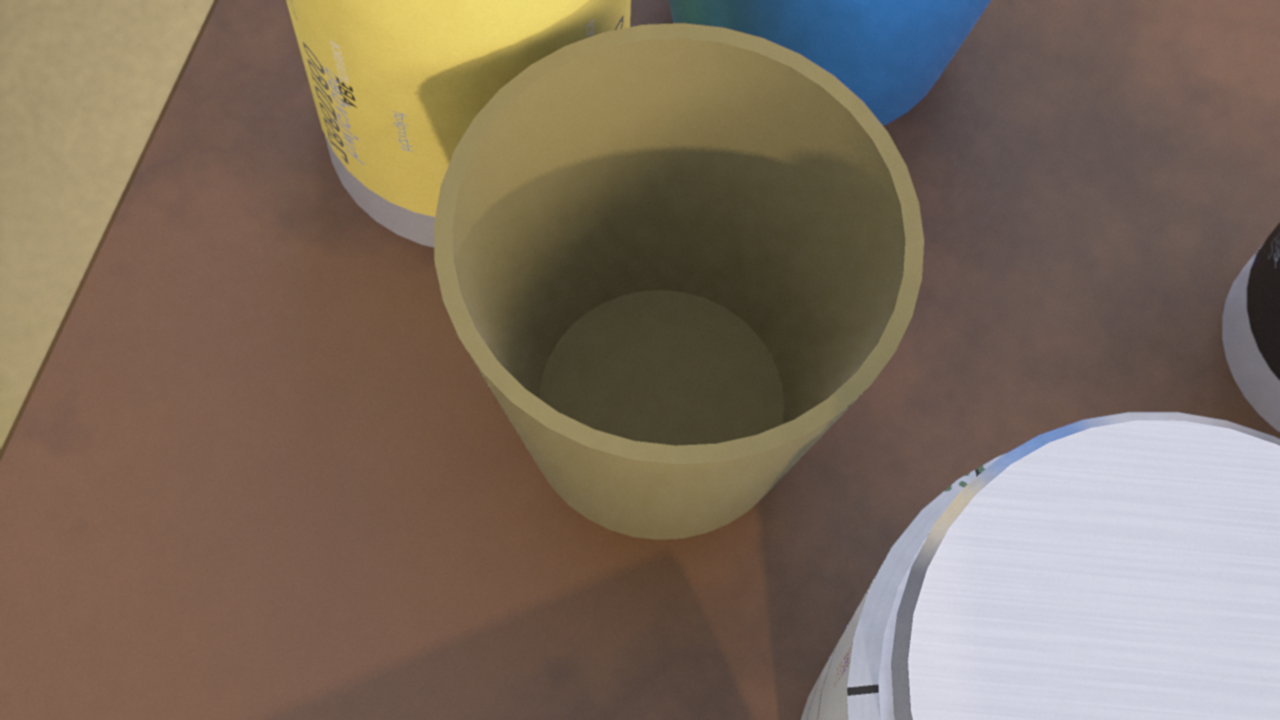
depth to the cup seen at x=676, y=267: 36 cm
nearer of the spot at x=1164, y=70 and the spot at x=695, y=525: the spot at x=695, y=525
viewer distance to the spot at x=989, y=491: 24 cm
